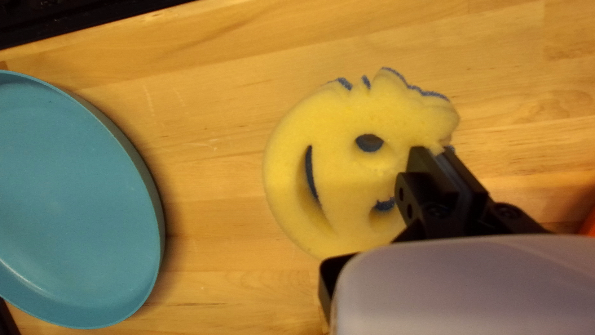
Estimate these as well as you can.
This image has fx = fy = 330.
Does the blue plate at 74,198 or the point at 234,72 sit farther from the camera? blue plate at 74,198
Given the point at 5,272 and the point at 485,168, return the one closer to the camera. point at 485,168
Say the depth of the point at 138,234. [millimeters] Just the number. 303
What's the length of the vector from the point at 238,124 to the blue plate at 74,198 in millimeters? Just the number. 184
depth of the point at 238,124
[millimeters] Just the number. 251
